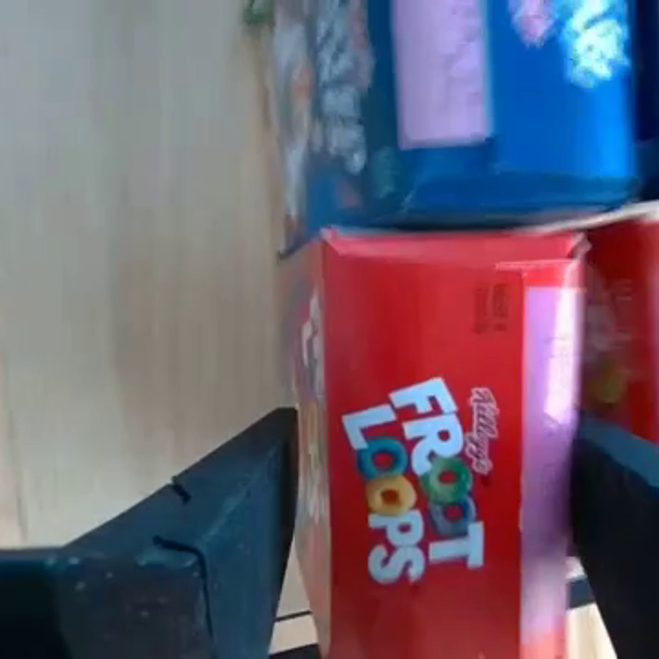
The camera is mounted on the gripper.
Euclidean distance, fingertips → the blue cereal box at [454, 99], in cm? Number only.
5.7
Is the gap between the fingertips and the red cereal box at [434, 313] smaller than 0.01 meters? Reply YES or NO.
NO
